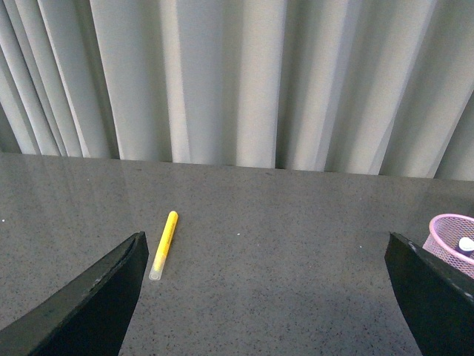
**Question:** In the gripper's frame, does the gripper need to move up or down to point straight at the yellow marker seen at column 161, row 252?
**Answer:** down

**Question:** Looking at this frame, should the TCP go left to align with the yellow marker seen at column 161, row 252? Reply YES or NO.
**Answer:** YES

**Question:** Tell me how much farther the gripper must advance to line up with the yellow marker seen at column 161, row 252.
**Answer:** 24cm

